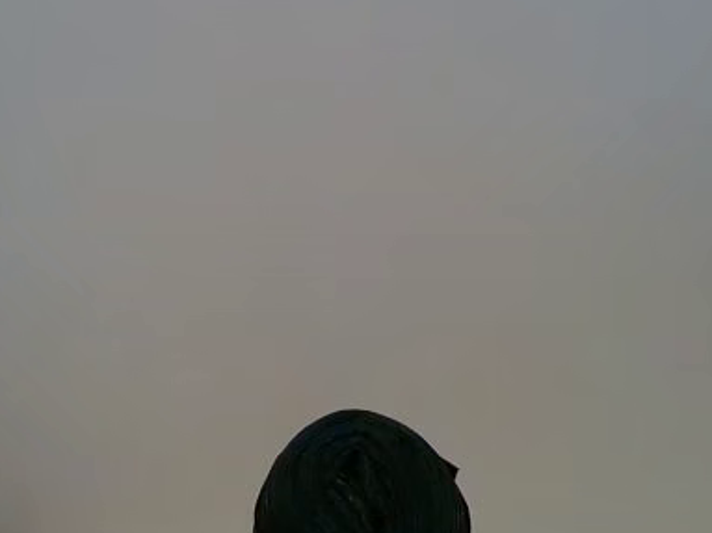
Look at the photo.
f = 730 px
[request] The spot at 545,134 is how far from the camera? (Unit: centimeters) Don't use digits.
[reply] thirty-eight centimetres
[request] The spot at 625,207 is how far from the camera? (Unit: centimeters) Don't use digits.
[reply] thirty-nine centimetres
[request] The spot at 677,416 is how far from the camera? (Unit: centimeters) Don't use digits.
[reply] forty-two centimetres
[request] The spot at 274,413 is how far from the camera? (Unit: centimeters) Don't use digits.
[reply] forty-two centimetres
[request] The spot at 99,422 is how far from the camera? (Unit: centimeters) Don't use digits.
[reply] forty-two centimetres
[request] The spot at 527,186 is how far from the camera? (Unit: centimeters) Don't use digits.
[reply] thirty-nine centimetres
[request] what's the real distance the spot at 677,416 to the spot at 274,413
(Unit: centimeters) Don't use digits.
[reply] twenty-three centimetres
